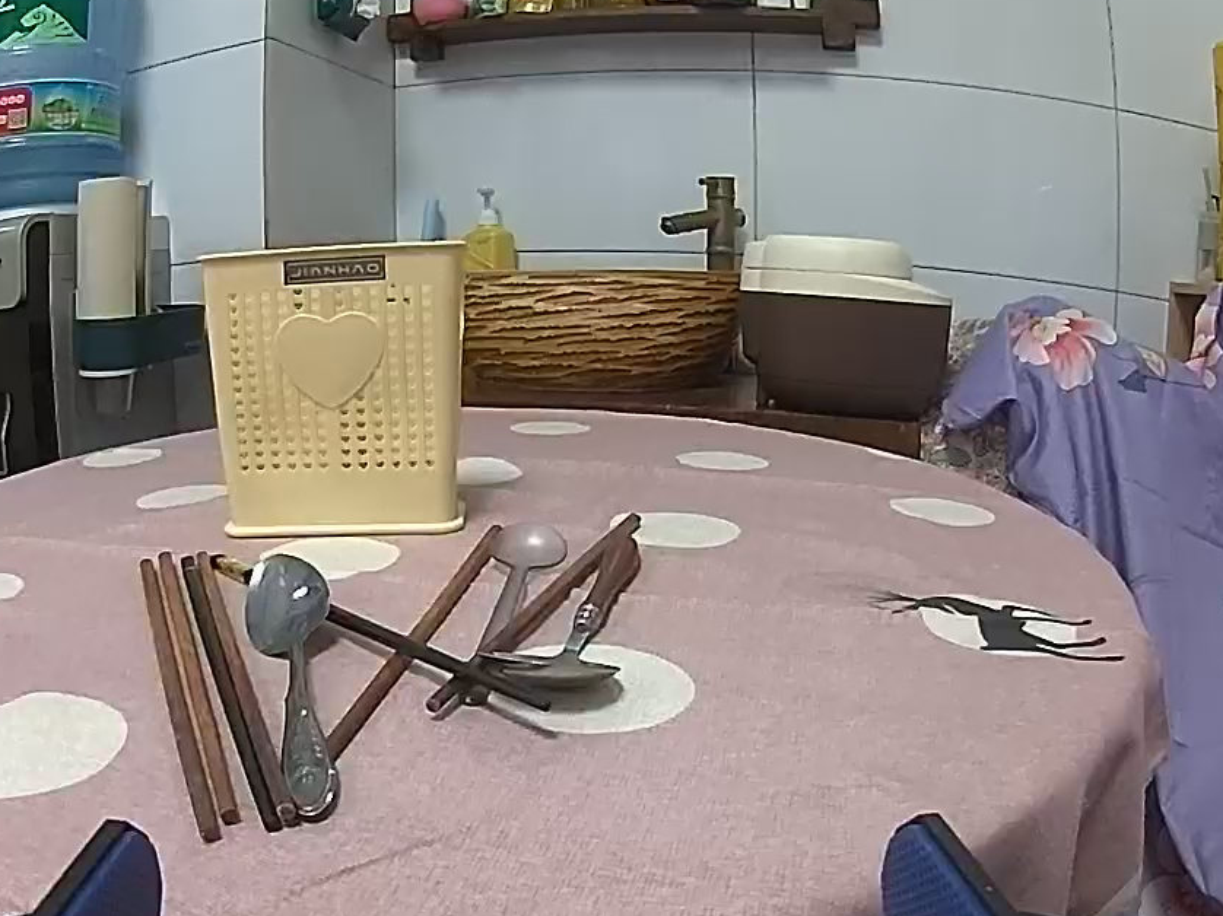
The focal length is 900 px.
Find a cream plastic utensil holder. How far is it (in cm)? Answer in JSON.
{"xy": [339, 388], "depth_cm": 45.8}
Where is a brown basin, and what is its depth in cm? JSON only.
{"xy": [599, 330], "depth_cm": 97.6}
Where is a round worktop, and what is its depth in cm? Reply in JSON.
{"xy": [810, 651], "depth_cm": 32.6}
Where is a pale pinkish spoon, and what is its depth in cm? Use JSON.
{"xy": [526, 571], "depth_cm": 40.8}
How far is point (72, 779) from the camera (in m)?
0.24
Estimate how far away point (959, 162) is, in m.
1.15
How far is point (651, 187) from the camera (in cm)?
130.2
